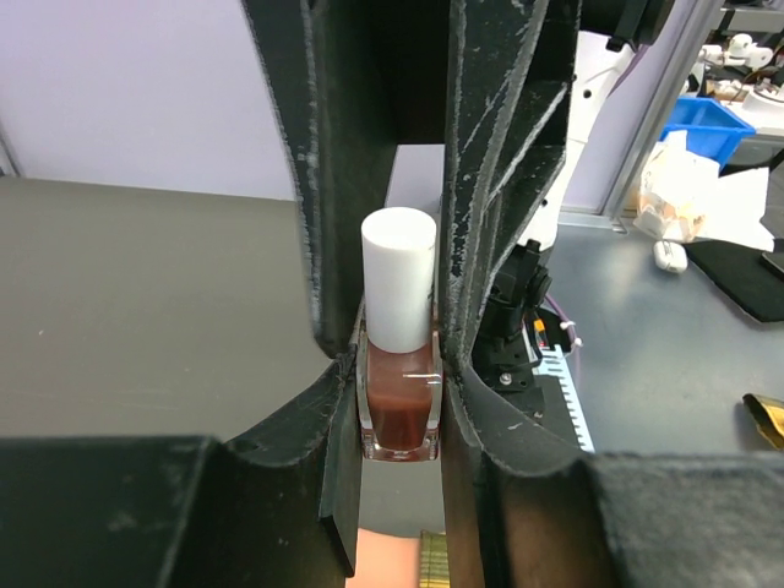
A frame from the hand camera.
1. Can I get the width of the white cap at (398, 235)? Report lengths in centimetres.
approx. 1.4 centimetres
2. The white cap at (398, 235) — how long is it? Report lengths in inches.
approx. 1.3 inches
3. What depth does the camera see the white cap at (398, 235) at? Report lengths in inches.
approx. 3.8 inches
